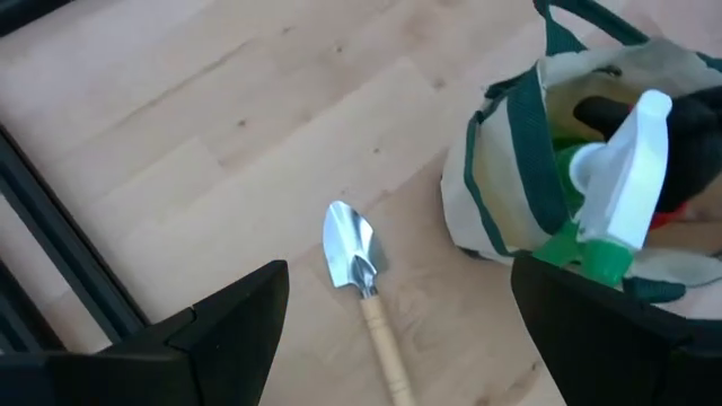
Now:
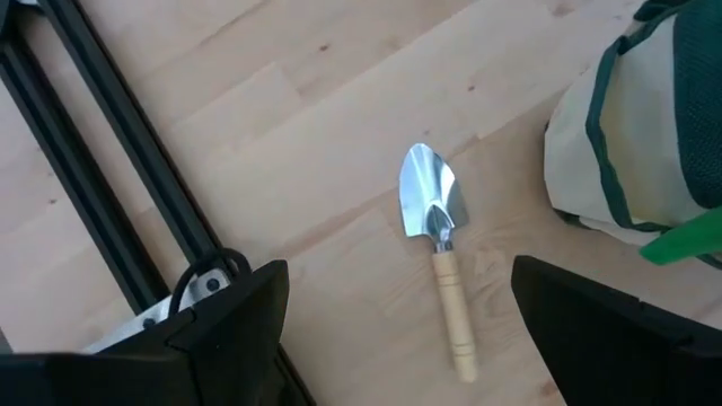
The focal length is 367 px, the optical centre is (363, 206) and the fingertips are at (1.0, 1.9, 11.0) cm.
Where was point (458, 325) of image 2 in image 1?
[391, 362]
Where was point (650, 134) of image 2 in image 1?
[503, 184]
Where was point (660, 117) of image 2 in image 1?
[506, 171]
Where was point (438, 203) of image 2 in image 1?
[360, 253]
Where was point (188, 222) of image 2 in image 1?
[111, 302]
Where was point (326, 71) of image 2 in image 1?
[246, 143]
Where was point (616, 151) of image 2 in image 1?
[487, 196]
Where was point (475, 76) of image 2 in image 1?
[377, 141]
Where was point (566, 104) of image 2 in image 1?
[452, 159]
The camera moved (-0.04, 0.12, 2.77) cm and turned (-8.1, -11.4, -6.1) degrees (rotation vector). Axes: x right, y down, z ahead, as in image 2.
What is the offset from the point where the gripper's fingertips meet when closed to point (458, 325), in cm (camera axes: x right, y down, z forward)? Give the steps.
Match in image 1: (391, 362)
Lens distortion: small, but the parallax is too slight for a reliable depth
Depth ≈ 26.2 cm
Right of the camera = (x − centre x) × depth / focal length = (458 − 363) × 26.2 / 367 = 6.8 cm
Down from the camera = (y − centre y) × depth / focal length = (325 − 206) × 26.2 / 367 = 8.5 cm
Offset = (right, down, depth) − fingertips = (6.8, 8.5, 26.2) − (1.0, 1.9, 11.0) = (5.8, 6.6, 15.2) cm
Would closing now pinch that exact spot? no
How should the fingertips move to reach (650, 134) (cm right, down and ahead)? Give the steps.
Match in image 1: (503, 184)
Lens distortion: small
Corrected for the turn = (503, 184) rotated by (8.1, 11.4, 6.1) degrees = (603, 147)
Disparity in x = 603 − 650 = -47 px
Pixels from centre = 603 − 363 = 240 px
Depth = (focal length × move right − pixels from centre × move ahead) / disparity = (367 × (-0.04) − 240 × 2.77) / (-47) = (-14.68 − 664.8) / (-47) = -679.48 / (-47) = 14.5 cm
Right of the camera ≈ 11.5 cm
Down from the camera ≈ -2.9 cm
Offset = (right, down, depth) − fingertips = (11.5, -2.9, 14.5) − (1.0, 1.9, 11.0) = (10.5, -4.8, 3.5) cm
Would closing now pinch that exact spot? no
